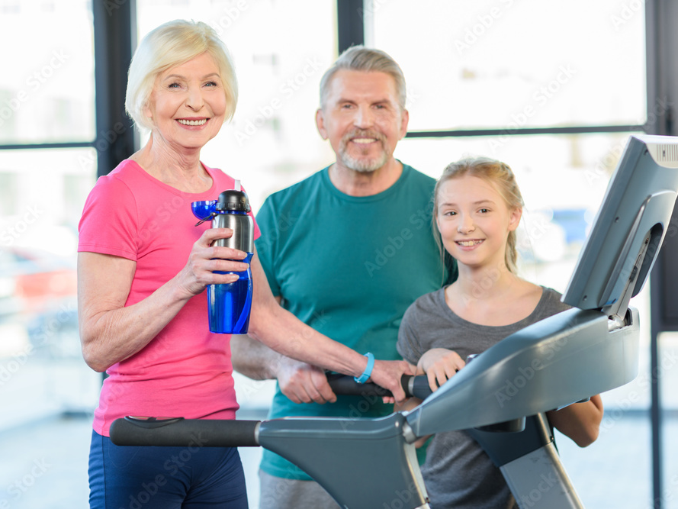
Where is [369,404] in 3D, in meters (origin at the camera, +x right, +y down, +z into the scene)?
(0.08, 0.40, 1.69)

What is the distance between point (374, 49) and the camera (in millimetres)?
1723

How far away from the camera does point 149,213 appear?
118cm

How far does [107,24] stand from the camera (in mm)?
2521

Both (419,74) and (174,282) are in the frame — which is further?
(419,74)

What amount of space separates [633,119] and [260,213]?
1.53 m

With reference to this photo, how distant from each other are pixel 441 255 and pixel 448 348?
0.33 metres

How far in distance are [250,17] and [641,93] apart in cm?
156

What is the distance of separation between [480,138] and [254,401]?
2188 millimetres

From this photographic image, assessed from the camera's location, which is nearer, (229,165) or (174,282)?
(174,282)

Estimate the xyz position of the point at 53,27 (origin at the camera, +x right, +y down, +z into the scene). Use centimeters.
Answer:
(-120, -95, 260)

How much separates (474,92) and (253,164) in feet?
3.03

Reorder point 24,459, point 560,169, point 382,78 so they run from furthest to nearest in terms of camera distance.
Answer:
1. point 24,459
2. point 560,169
3. point 382,78

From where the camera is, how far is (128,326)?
1104mm

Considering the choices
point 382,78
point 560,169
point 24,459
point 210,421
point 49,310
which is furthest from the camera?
point 24,459

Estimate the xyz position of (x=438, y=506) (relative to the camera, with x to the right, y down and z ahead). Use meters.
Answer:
(0.22, 0.55, 1.37)

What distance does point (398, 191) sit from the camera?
1.73 metres

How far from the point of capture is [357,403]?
169 cm

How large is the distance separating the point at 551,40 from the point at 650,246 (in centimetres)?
168

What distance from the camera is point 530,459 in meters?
1.12

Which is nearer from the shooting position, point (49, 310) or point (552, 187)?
point (552, 187)

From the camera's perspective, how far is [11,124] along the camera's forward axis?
2.62m

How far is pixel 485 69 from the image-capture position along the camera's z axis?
246 cm
